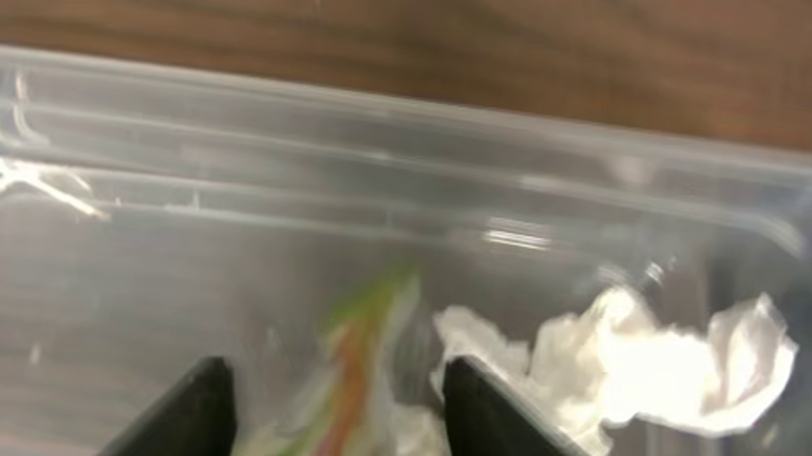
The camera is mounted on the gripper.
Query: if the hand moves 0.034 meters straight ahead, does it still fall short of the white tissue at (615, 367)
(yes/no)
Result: yes
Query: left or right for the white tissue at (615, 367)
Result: right
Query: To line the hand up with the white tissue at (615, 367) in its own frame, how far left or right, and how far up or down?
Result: 0.090 meters right, 0.054 meters down
